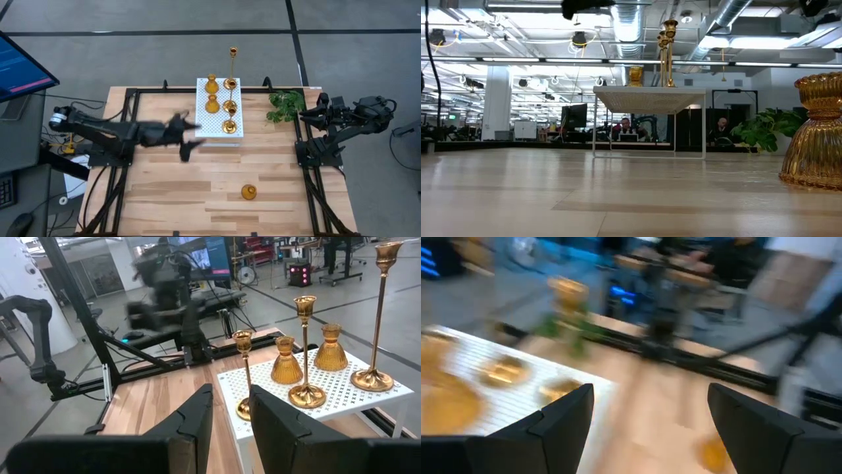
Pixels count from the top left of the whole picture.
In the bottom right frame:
- the box located at (520, 410) target offset from fingertips: Left 0.157 metres, then down 0.104 metres, then forward 0.138 metres
